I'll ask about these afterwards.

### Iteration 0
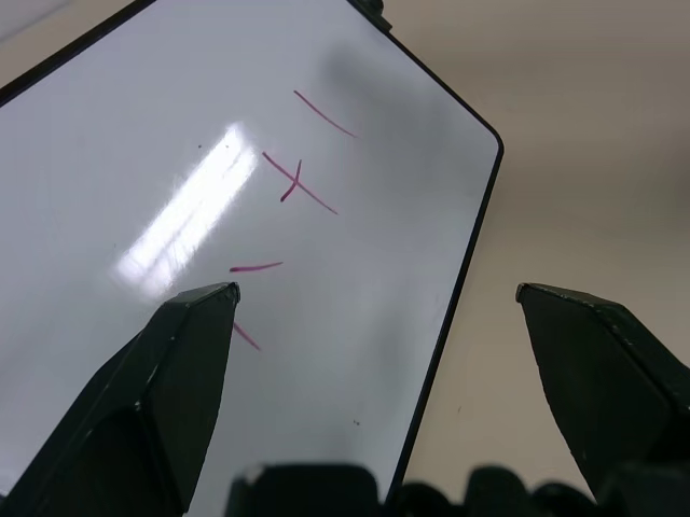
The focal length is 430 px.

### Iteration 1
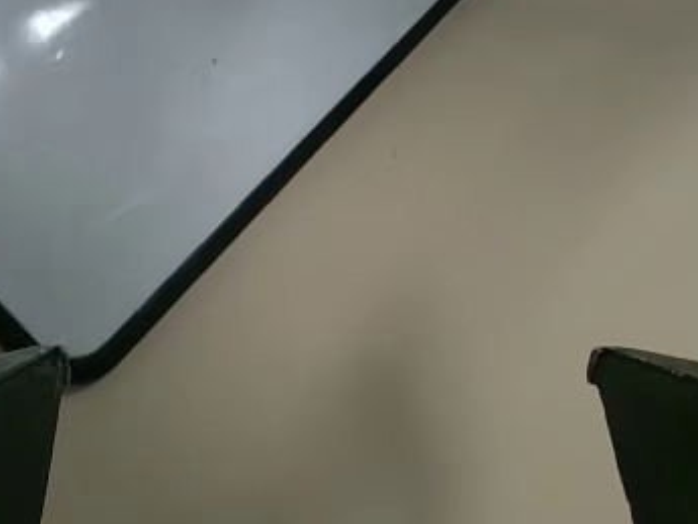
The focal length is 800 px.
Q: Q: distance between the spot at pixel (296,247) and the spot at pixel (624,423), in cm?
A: roughly 9.7 centimetres
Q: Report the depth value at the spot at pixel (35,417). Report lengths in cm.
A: Roughly 8.7 centimetres.
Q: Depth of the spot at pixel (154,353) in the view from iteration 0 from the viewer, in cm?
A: 6.5 centimetres.
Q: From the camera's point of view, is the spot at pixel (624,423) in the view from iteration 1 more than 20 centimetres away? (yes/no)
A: No
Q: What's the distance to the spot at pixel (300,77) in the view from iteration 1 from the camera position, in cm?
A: That's 19.2 centimetres.
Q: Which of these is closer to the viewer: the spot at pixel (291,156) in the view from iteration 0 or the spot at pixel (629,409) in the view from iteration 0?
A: The spot at pixel (629,409) in the view from iteration 0.
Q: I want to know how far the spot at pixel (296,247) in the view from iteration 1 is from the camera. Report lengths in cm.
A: The camera is 18.3 centimetres from the spot at pixel (296,247) in the view from iteration 1.
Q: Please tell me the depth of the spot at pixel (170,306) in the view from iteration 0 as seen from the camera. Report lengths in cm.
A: Around 7.6 centimetres.
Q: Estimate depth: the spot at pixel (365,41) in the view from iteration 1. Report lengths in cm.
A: Its depth is about 20.8 centimetres.
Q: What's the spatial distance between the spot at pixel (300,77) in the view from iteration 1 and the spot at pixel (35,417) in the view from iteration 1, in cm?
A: Around 12.3 centimetres.
